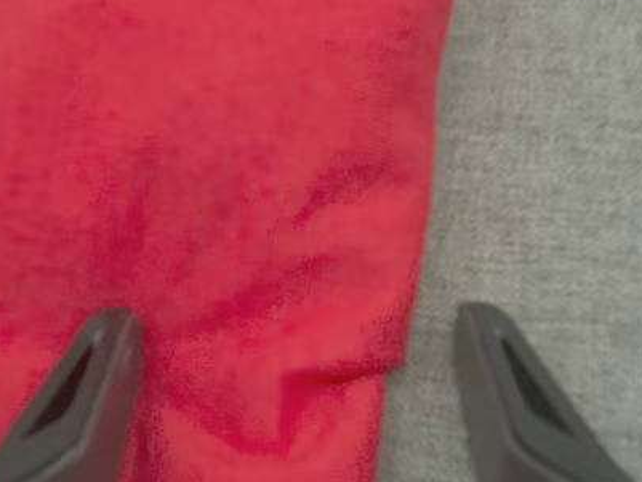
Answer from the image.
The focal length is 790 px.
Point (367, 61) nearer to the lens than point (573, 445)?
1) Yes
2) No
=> 2
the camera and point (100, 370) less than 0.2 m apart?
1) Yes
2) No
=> 1
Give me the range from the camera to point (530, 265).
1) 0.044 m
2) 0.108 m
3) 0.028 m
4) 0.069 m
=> 2
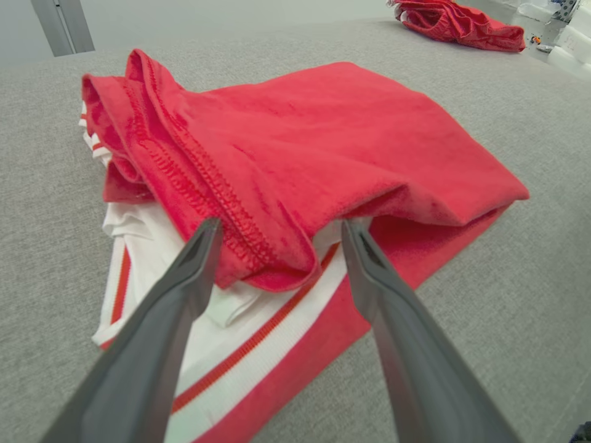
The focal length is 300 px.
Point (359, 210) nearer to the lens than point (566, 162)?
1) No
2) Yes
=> 2
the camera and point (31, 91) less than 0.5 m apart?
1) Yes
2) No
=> 1
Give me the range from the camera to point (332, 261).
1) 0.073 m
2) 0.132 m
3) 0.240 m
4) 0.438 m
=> 2
